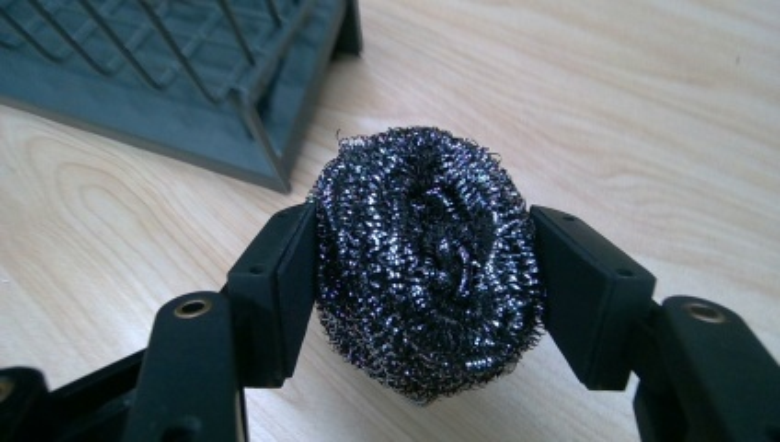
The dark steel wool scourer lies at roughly 0.083 meters from the camera.
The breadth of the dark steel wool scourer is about 0.049 meters.
